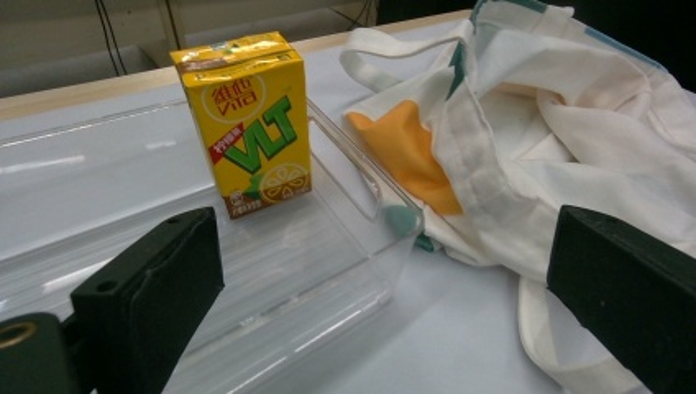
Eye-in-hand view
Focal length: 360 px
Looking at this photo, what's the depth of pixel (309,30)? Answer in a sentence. The distance between the lens and pixel (309,30) is 202.6 centimeters.
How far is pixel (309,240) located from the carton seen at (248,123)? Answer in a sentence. The Euclidean distance from pixel (309,240) to the carton seen at (248,123) measures 9.4 centimeters.
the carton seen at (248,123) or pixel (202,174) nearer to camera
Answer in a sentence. The carton seen at (248,123) and pixel (202,174) differ in depth, and the closer of them is the carton seen at (248,123).
